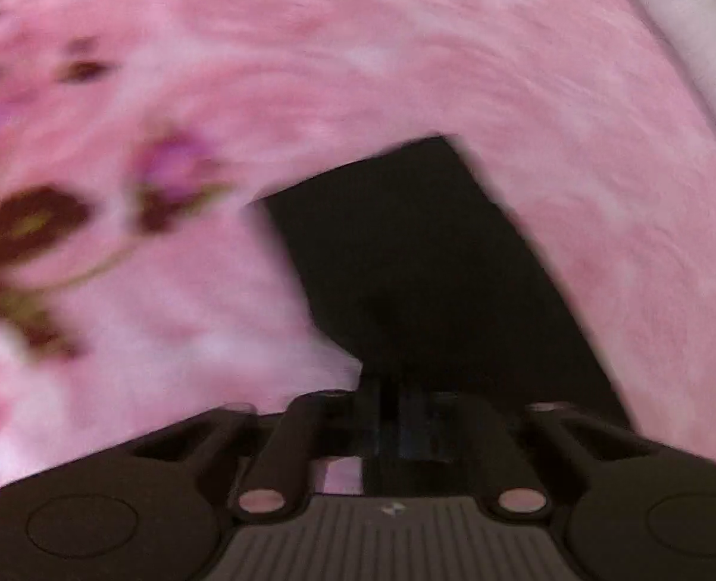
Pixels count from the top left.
The range from the camera to the point at <14, 384> is 4.9 in.
The estimated depth of the point at <131, 401> from the camera is 5.7 in.
The 3D distance between the point at <14, 384> and the point at <483, 33> comes to 14.3 in.
In the depth comparison of the point at <483, 33> and the point at <71, 181>, the closer one is the point at <71, 181>.
